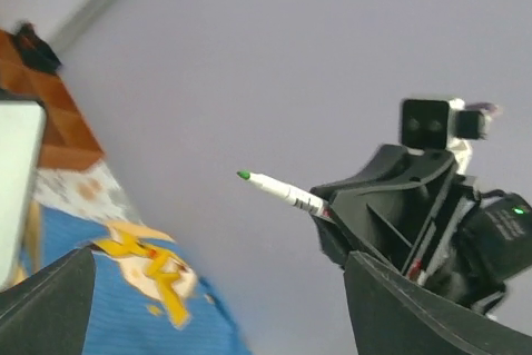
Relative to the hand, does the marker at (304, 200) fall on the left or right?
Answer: right
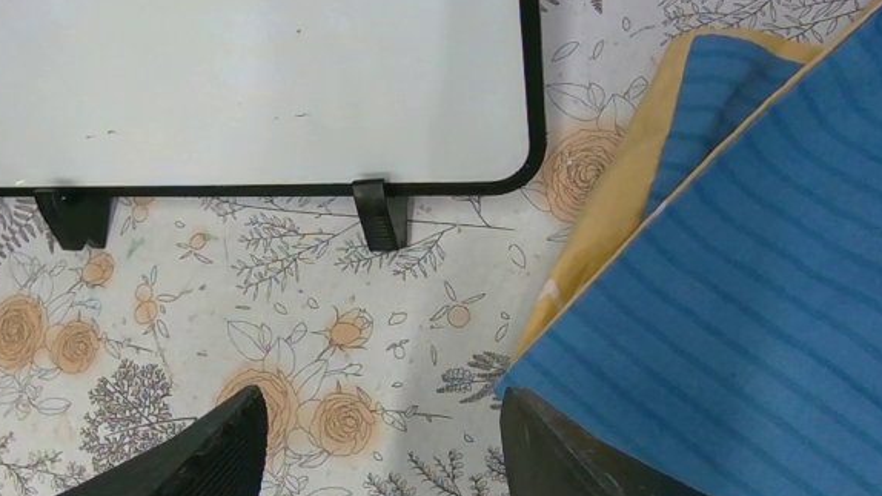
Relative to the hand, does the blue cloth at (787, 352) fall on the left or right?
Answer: right
